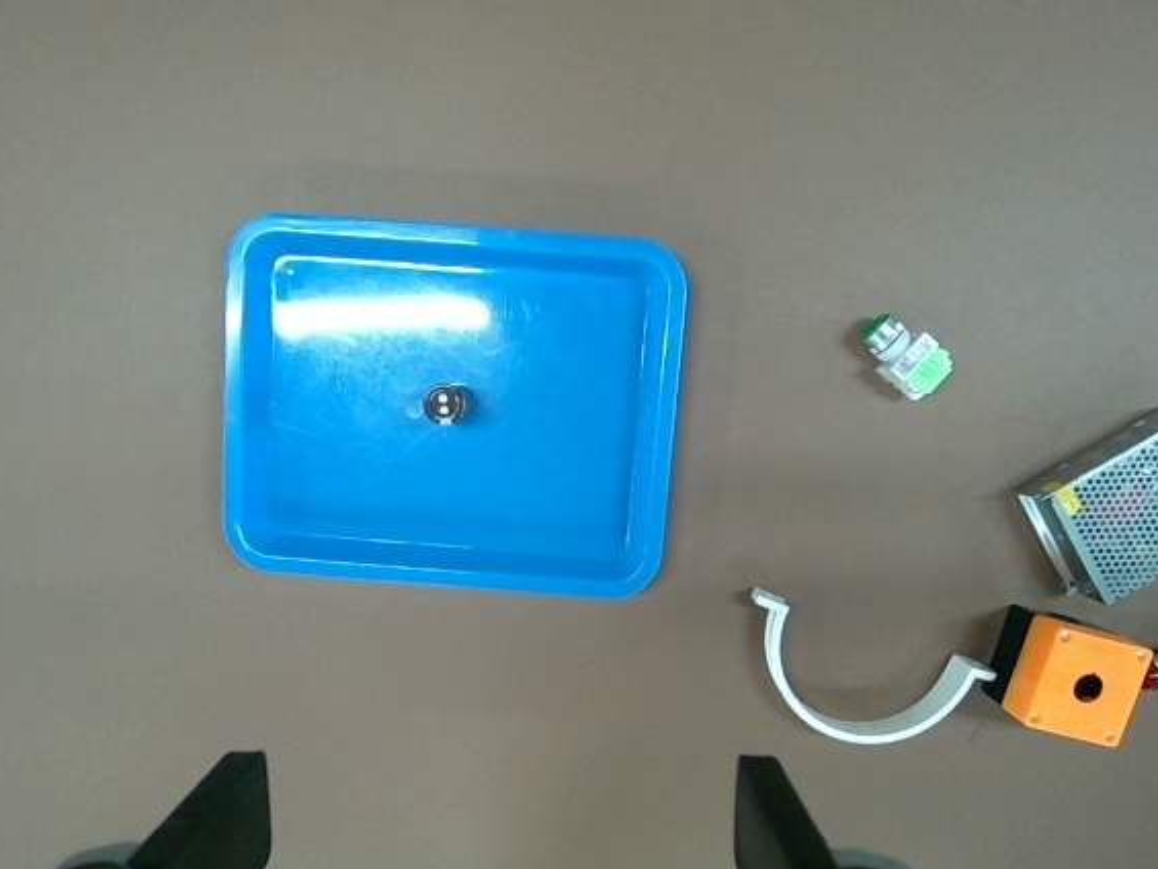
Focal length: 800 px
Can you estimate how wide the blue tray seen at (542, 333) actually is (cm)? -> 33.1
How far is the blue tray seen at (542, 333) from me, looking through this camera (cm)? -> 59.9
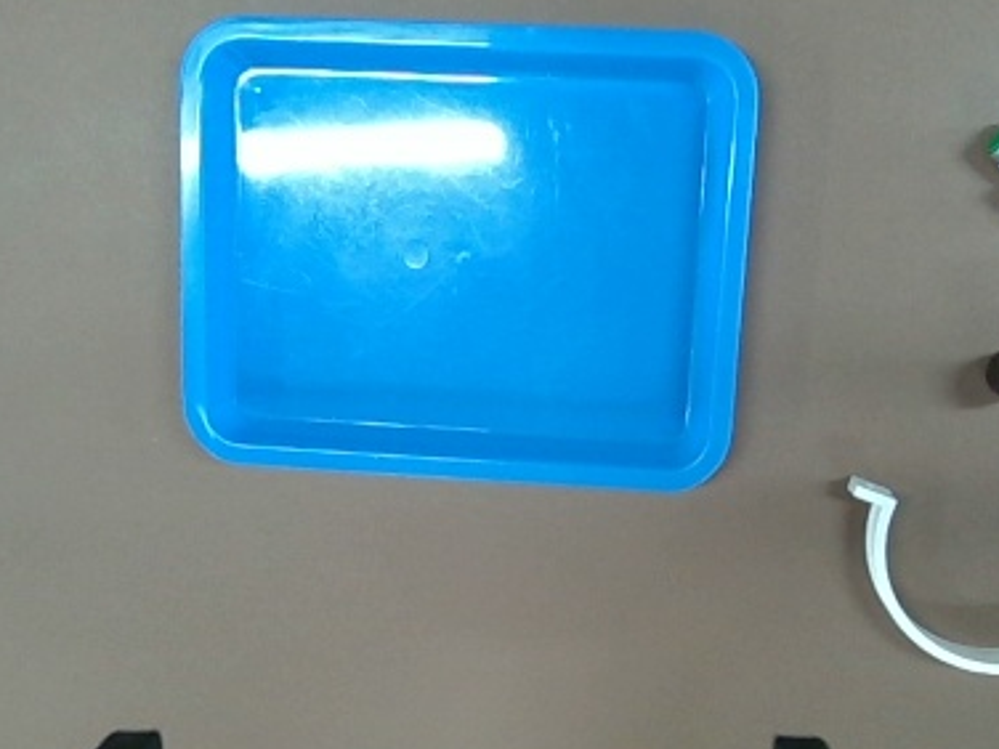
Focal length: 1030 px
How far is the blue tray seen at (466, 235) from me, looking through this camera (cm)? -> 62.4
